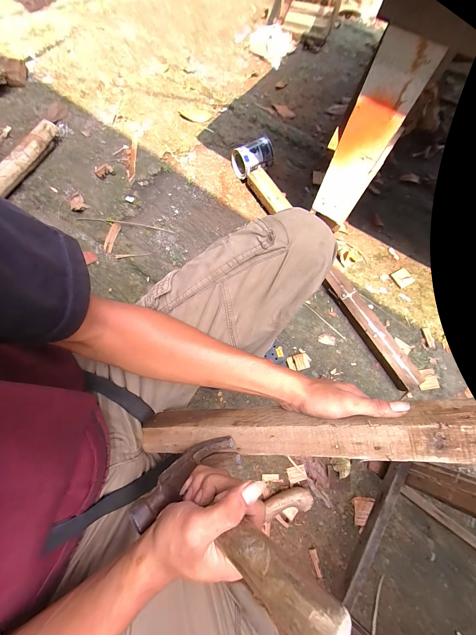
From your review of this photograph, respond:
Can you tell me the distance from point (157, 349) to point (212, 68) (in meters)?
1.626

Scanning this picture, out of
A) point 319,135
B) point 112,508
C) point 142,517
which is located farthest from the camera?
point 319,135

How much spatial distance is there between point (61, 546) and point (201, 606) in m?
0.174

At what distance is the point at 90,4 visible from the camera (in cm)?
117.7

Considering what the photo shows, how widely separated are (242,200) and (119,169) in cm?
49.3

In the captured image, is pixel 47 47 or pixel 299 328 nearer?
pixel 299 328

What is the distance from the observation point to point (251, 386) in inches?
11.28

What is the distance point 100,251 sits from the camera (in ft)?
2.610

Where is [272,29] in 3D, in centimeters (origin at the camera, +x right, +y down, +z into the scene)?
(19.2, -159.2, 127.6)

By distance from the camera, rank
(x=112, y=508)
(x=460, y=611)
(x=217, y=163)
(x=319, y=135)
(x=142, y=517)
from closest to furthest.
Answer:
(x=142, y=517)
(x=112, y=508)
(x=460, y=611)
(x=217, y=163)
(x=319, y=135)

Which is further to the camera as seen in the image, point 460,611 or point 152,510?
point 460,611

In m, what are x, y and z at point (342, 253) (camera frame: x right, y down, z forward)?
(0.366, -0.225, 0.810)

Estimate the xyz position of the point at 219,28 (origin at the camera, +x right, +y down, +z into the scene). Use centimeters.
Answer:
(-10.6, -168.3, 134.3)

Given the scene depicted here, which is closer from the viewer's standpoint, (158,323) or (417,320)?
(158,323)

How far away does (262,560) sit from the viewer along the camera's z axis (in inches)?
6.35

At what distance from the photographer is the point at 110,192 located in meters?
0.873

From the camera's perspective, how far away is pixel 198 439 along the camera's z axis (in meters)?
0.316

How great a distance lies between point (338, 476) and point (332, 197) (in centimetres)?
78.8

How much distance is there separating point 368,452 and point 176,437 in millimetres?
243

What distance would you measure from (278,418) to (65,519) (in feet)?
0.834

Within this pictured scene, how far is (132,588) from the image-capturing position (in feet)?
0.637

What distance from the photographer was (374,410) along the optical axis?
25.7 centimetres

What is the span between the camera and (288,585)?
14.4cm
